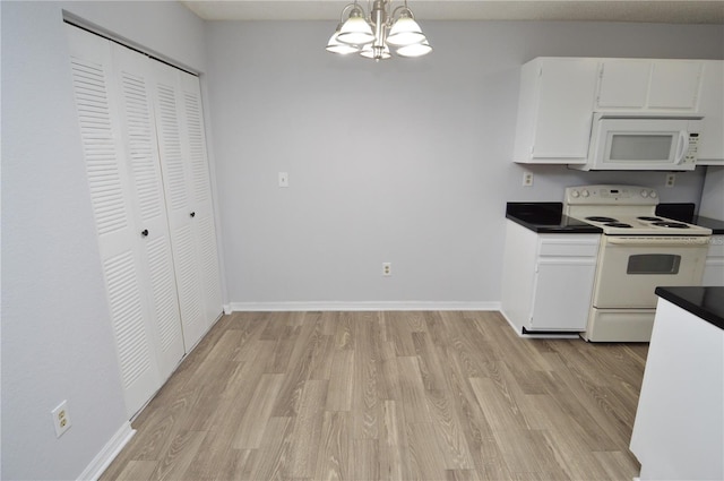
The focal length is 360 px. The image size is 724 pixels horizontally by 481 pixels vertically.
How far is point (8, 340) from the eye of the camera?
1274 millimetres

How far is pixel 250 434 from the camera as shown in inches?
77.6

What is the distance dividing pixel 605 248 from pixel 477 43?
188 centimetres

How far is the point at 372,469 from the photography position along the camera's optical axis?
5.74 ft

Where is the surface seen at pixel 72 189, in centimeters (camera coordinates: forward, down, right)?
(156, -22, -124)

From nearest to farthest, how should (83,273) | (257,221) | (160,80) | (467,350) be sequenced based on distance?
(83,273) < (160,80) < (467,350) < (257,221)

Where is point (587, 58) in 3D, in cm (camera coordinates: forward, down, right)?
(269, -135, 167)

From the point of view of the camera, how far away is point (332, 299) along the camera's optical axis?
348 centimetres

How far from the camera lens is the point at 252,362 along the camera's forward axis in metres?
2.63

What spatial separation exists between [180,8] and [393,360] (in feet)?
9.47

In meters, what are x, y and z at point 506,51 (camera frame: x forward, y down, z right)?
(2.96, -1.54, 1.18)

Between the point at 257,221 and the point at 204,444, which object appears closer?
the point at 204,444

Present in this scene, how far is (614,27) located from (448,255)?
226cm

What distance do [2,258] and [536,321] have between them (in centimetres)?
311

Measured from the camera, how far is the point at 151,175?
223 centimetres

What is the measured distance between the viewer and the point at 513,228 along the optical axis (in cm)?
317

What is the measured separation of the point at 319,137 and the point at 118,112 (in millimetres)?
1528

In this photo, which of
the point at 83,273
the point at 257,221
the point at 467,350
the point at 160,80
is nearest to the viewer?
the point at 83,273

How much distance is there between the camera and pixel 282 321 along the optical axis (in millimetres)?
3262

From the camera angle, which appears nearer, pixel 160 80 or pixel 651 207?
pixel 160 80

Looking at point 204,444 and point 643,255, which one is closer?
point 204,444

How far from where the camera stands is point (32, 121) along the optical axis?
53.6 inches

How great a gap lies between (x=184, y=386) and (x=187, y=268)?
0.82 meters
